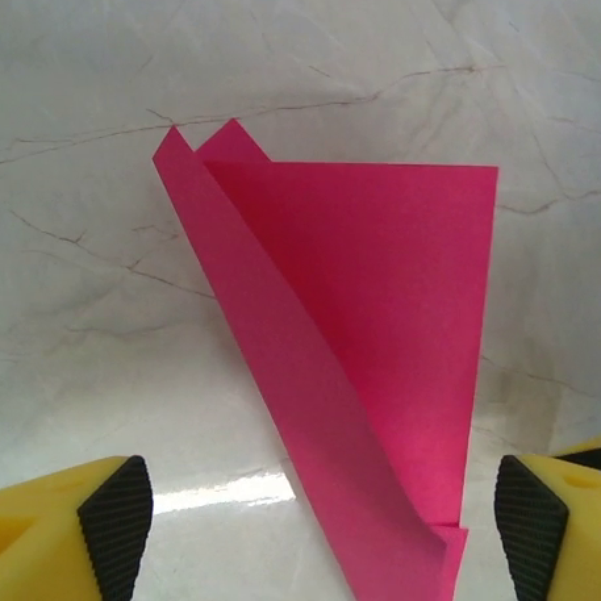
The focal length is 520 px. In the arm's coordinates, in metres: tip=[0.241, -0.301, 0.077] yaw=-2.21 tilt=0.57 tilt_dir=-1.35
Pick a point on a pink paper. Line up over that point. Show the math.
Pink paper: at (346, 271)
Going straight down, the gripper lands at: (239, 404)
Gap right in the picture: about 0.031 m
Gap up in the picture: about 0.038 m
Picture right, in the arm's axes = (cos(yaw), sin(yaw)) = (cos(-2.21), sin(-2.21)) = (-0.597, -0.803)
Picture up, in the arm's axes = (-sin(yaw), cos(yaw)) = (0.803, -0.597)
Move = gap right * picture right + gap up * picture up = 0.031 * (-0.597, -0.803) + 0.038 * (0.803, -0.597) = (0.012, -0.048) m
Goal = tip + move = (0.241, -0.301) + (0.012, -0.048) = (0.253, -0.349) m
Distance to move = sqrt(0.012^2 + (-0.048)^2) = 0.049 m
Lined up before moving (within 0.02 m)? 0.049 >= 0.02, so no
